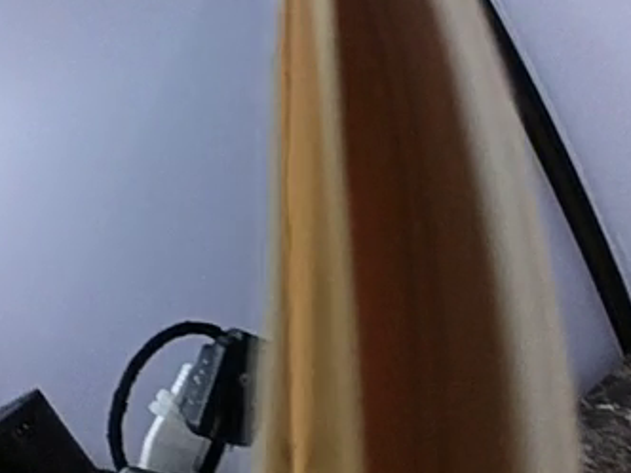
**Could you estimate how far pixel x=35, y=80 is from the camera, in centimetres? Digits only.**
66.6

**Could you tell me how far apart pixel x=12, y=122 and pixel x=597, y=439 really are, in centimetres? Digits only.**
78.2

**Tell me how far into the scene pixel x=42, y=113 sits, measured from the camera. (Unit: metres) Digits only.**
0.671

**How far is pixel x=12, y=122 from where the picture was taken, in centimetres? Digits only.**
66.1

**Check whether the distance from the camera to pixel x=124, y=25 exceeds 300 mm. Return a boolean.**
True

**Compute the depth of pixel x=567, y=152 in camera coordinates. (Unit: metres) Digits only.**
0.837

